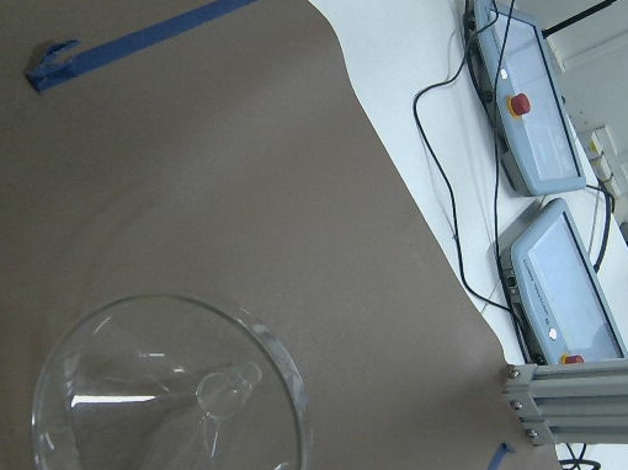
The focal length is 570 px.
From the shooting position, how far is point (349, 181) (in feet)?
1.217

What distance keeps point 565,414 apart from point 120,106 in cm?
40.8

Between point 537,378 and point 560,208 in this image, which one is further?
point 560,208

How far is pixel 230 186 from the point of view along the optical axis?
29.9 centimetres

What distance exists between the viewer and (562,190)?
0.835 metres

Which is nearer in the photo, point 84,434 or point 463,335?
point 84,434

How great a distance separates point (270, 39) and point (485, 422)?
312mm

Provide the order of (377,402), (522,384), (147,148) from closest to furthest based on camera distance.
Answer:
(147,148) → (377,402) → (522,384)

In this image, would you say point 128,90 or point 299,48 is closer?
point 128,90

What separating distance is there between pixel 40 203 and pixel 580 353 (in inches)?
28.16

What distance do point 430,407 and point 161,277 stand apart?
212 millimetres

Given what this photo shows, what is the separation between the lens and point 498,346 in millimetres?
473

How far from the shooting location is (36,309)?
213 mm

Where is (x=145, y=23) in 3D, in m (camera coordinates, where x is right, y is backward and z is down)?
(-0.083, -0.288, -0.105)

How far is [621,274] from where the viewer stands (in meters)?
0.990

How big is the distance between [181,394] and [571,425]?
0.354 metres

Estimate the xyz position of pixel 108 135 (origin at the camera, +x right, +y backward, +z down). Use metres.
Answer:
(-0.091, -0.257, -0.044)

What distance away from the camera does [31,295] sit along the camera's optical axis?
213 millimetres

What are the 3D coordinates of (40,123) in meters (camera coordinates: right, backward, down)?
(-0.112, -0.235, -0.045)

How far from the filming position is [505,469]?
1.407ft

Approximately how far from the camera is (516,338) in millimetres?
693

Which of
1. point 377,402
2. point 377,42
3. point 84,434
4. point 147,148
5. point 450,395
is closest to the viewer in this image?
point 84,434

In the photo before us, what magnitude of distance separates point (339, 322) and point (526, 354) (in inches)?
17.25
